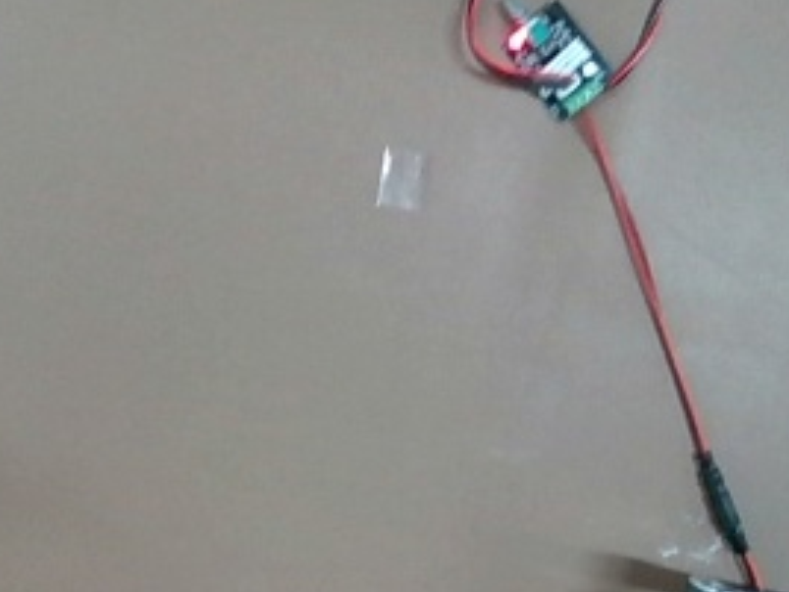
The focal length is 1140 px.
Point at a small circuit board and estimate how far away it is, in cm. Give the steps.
Location: (552, 45)
Endpoints: (520, 9), (589, 101)
Span in pixels = sqrt((589 - 520)**2 + (101 - 9)**2) = 115 px
True span ~ 5.7 cm
Depth = focal length * true span / span in pixels = 1140 * 5.7 / 115 = 56.5 cm
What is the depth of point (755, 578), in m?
0.619
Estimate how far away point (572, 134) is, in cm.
57.8
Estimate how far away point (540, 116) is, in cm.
57.5
